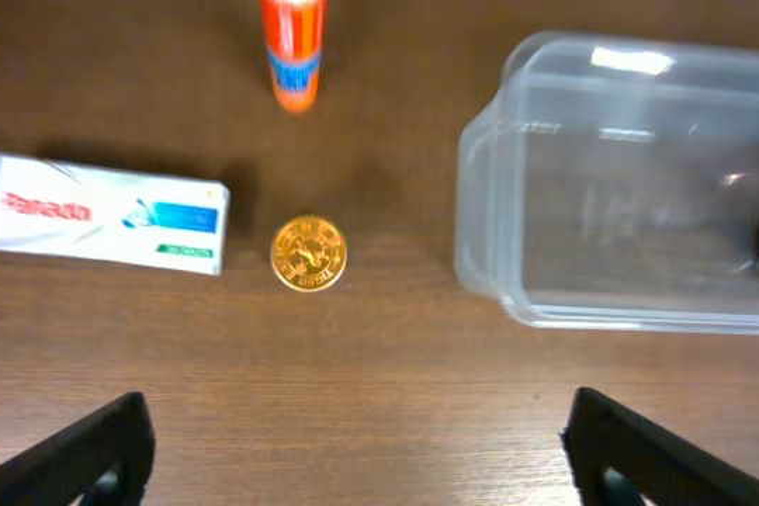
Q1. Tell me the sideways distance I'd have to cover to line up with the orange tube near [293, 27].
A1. 30 millimetres to the left

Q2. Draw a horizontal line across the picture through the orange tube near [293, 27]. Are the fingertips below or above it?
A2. Below

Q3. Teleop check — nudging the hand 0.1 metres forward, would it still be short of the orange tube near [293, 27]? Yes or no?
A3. Yes

